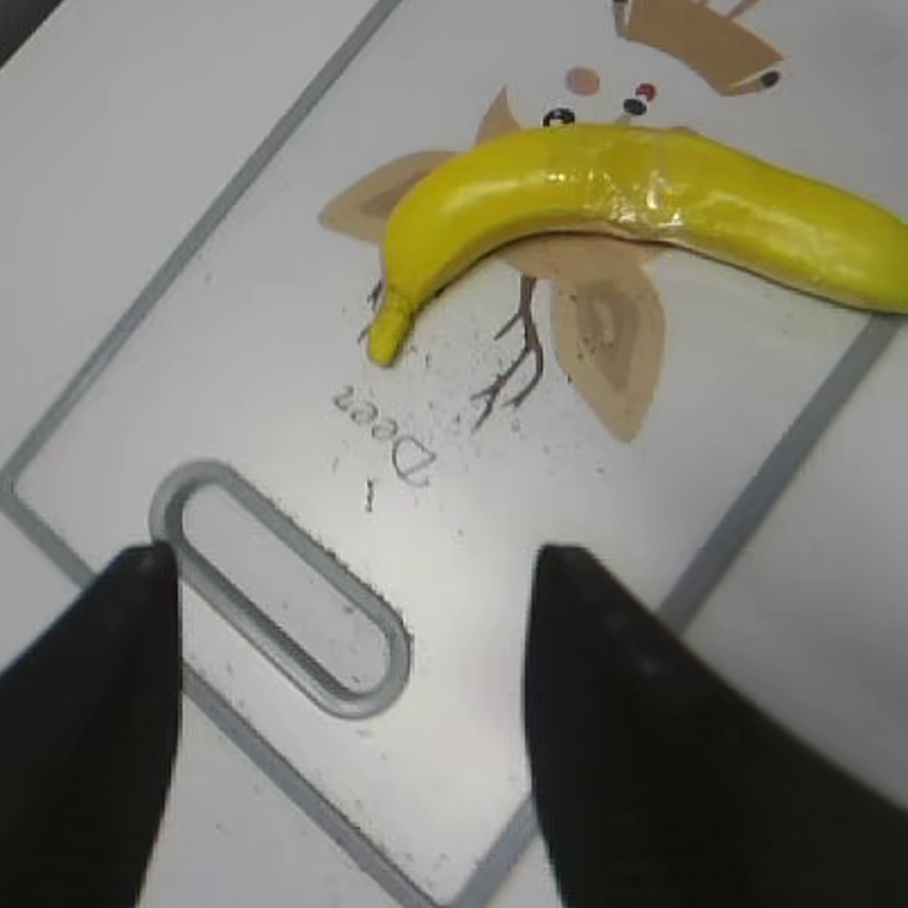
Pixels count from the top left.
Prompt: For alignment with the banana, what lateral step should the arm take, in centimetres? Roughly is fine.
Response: 10 cm right

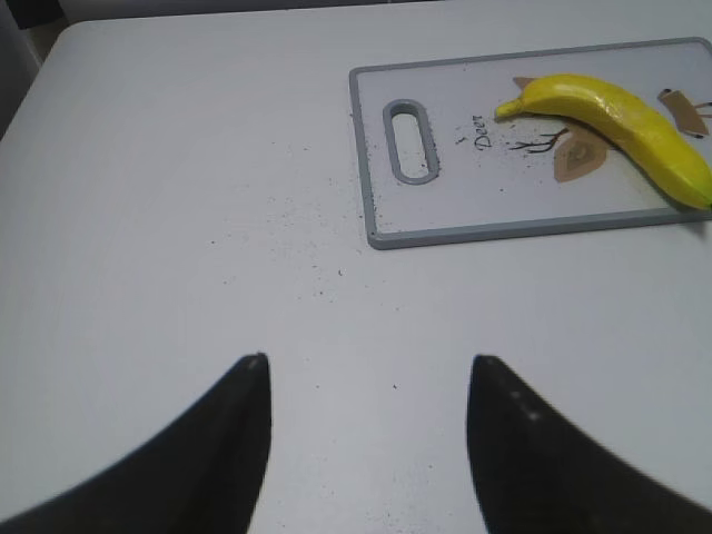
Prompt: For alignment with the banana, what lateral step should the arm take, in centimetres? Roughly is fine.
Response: 19 cm right

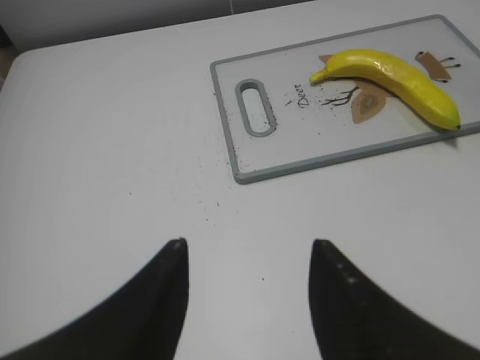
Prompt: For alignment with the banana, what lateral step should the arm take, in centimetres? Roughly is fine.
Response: 16 cm right

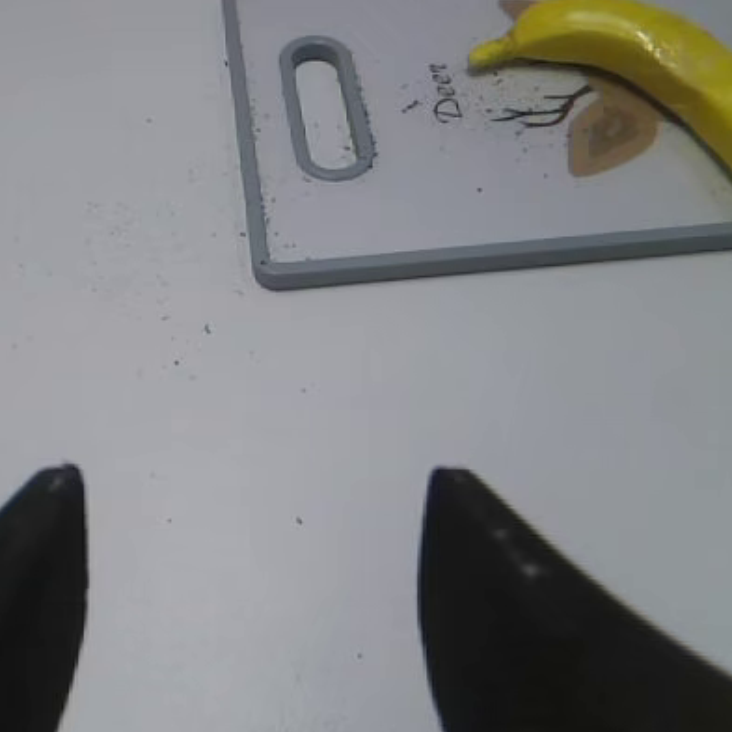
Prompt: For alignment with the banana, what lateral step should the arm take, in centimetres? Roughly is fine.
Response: 19 cm right

